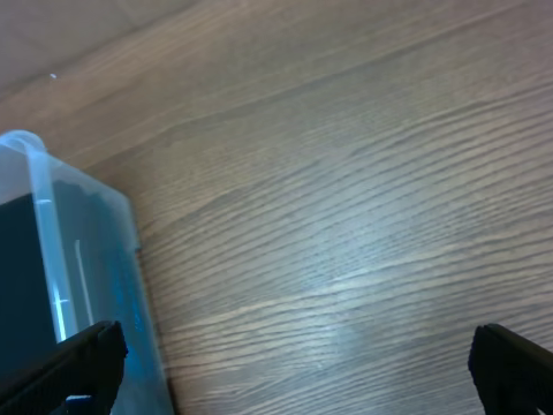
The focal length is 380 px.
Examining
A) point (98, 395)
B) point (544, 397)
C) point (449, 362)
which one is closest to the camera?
point (544, 397)

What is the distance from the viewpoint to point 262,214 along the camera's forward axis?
391mm

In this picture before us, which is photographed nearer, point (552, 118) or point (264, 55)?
point (552, 118)

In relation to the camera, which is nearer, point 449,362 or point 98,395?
point 98,395

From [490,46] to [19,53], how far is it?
557mm

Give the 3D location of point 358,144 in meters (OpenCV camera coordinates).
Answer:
(0.085, -0.064, 0.378)

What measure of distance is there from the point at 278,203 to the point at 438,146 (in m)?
0.169

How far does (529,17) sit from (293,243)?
328 mm

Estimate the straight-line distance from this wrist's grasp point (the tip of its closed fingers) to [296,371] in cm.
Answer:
28.1

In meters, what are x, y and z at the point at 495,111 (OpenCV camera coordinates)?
(0.212, -0.093, 0.347)

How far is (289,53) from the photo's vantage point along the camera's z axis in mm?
423

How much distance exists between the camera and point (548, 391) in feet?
0.210

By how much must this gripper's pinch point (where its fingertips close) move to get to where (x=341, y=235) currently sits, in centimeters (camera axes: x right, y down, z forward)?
(5.9, -0.7, 26.9)

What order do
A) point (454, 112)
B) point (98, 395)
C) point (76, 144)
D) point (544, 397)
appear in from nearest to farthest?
point (544, 397)
point (98, 395)
point (454, 112)
point (76, 144)

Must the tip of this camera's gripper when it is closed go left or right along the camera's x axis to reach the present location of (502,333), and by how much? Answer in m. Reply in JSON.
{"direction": "right", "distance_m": 0.045}

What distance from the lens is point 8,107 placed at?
0.526 meters

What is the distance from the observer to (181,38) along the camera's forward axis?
1.541ft

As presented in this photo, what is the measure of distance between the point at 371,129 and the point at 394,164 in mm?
44

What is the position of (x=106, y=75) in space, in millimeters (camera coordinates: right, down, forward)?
(-218, -170, 490)

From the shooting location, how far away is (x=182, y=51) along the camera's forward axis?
46.5 cm

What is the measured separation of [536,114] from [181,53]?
0.397m

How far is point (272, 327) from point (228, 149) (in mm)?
196

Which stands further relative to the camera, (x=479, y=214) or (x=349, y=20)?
(x=349, y=20)

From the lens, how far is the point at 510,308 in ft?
1.016

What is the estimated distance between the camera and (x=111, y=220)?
0.392m

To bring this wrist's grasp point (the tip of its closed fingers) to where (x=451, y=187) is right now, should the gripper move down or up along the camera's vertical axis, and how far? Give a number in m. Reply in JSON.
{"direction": "up", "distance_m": 0.054}

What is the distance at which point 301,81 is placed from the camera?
41.2 cm
